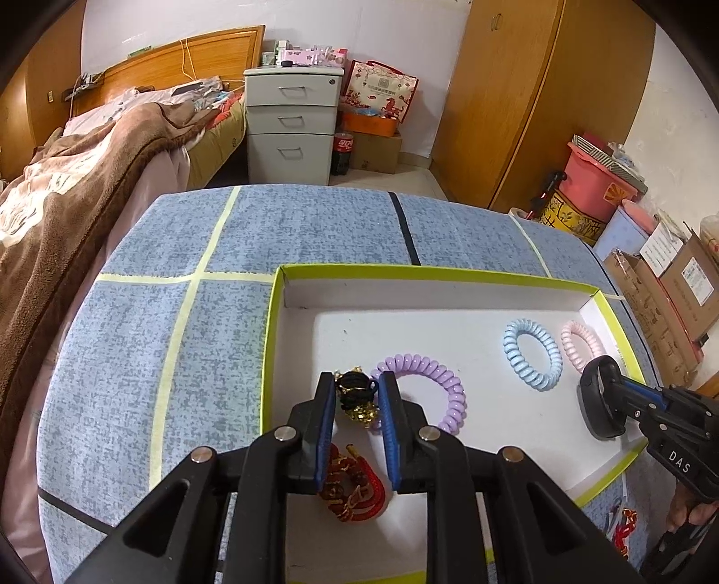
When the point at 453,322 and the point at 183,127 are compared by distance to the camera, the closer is the point at 453,322.
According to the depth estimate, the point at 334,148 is 118 cm from the camera.
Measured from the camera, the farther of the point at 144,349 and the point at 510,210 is the point at 510,210.
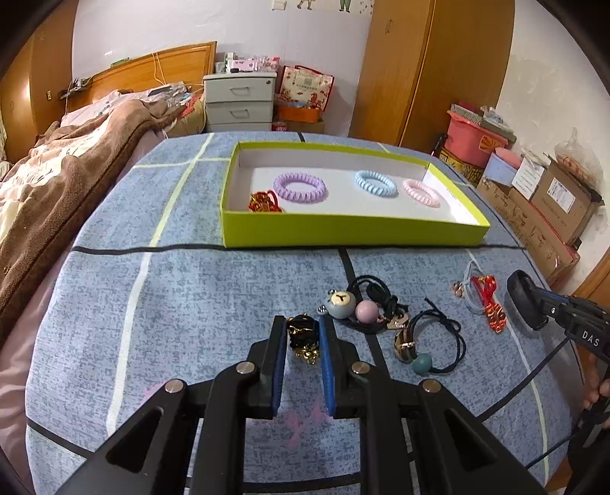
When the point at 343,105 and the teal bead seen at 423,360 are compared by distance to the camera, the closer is the teal bead seen at 423,360.
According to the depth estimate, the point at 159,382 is 10 cm from the camera.
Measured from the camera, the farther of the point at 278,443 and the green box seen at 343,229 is the green box seen at 343,229.
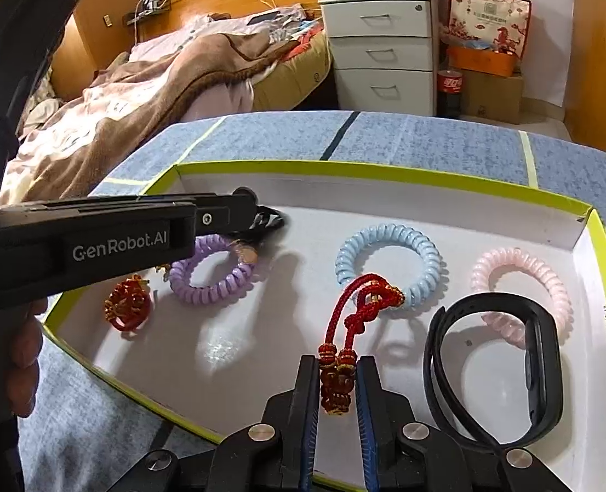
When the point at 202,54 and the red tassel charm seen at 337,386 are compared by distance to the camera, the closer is the red tassel charm seen at 337,386.
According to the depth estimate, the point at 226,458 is 6 cm from the camera.
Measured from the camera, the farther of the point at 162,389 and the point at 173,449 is the point at 162,389.
